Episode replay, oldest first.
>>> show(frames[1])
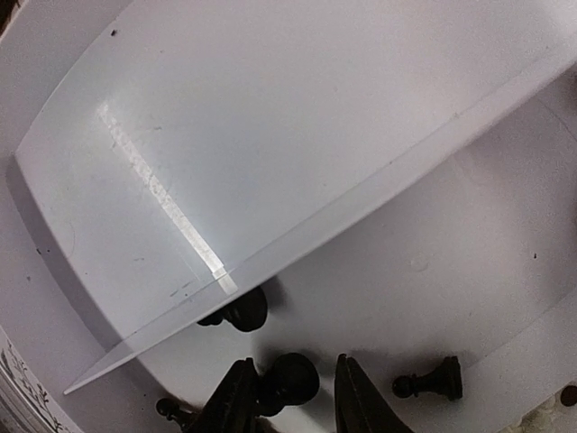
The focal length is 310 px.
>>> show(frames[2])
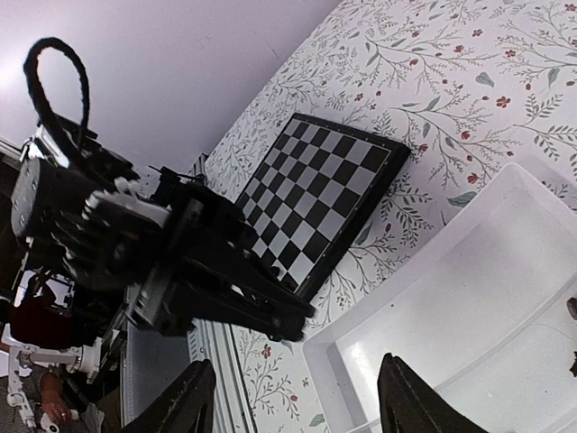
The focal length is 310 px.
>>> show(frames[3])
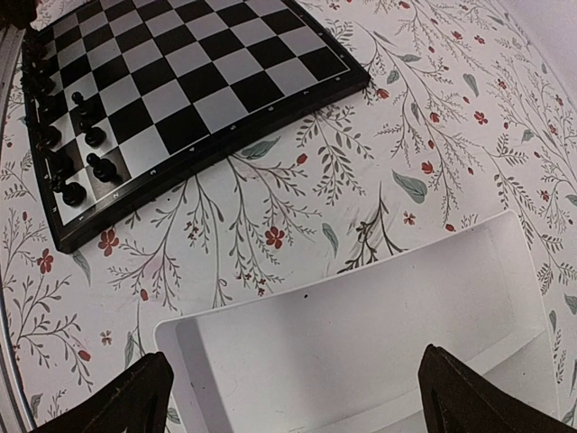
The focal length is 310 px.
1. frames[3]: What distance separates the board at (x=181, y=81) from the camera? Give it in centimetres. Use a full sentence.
The board at (x=181, y=81) sits 21.9 cm from the camera.
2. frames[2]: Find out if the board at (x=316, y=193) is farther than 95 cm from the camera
No.
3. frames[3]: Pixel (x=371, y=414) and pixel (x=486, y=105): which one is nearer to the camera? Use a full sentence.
Checking pixel (x=371, y=414) against pixel (x=486, y=105), the one with less depth is pixel (x=371, y=414).
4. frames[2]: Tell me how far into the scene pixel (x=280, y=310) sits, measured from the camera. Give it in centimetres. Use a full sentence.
The distance from the camera to pixel (x=280, y=310) is 16.0 cm.
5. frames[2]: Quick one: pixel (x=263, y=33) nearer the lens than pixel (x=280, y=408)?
No.
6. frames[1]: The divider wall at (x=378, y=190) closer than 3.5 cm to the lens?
No.
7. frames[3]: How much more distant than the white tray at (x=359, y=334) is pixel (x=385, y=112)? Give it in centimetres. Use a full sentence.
The difference in camera distance, pixel (x=385, y=112) minus the white tray at (x=359, y=334), is 5.2 cm.
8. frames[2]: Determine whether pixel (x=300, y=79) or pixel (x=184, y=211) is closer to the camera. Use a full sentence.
Of pixel (x=300, y=79) and pixel (x=184, y=211), the lower depth value goes to pixel (x=184, y=211).
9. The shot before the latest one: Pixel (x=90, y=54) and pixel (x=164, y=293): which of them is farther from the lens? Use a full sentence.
Out of pixel (x=90, y=54) and pixel (x=164, y=293), the one further from the camera is pixel (x=90, y=54).
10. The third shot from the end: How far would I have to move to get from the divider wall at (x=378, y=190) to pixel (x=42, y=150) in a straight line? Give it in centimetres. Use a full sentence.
The estimated distance from pixel (x=42, y=150) to the divider wall at (x=378, y=190) is 13.0 cm.
